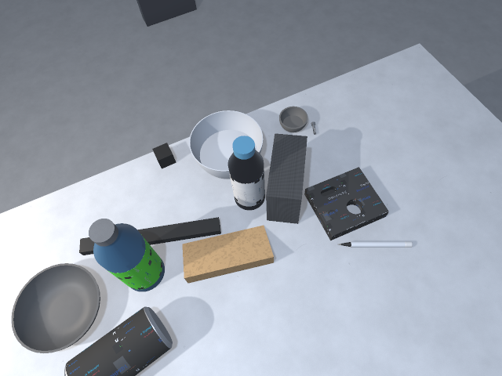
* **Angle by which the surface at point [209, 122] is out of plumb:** 10 degrees
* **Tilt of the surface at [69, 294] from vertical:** 90 degrees
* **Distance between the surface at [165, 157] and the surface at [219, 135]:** 108 mm
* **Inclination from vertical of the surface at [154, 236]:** 89 degrees
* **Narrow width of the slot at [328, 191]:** 11 mm
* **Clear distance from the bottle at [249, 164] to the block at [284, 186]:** 8 mm
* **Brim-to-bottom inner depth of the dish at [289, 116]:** 17 mm
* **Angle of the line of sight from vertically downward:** 29 degrees
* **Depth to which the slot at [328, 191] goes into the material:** 10 mm
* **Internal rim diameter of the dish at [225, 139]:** 122 mm
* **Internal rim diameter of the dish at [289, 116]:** 47 mm
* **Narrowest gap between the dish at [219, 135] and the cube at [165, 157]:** 35 mm
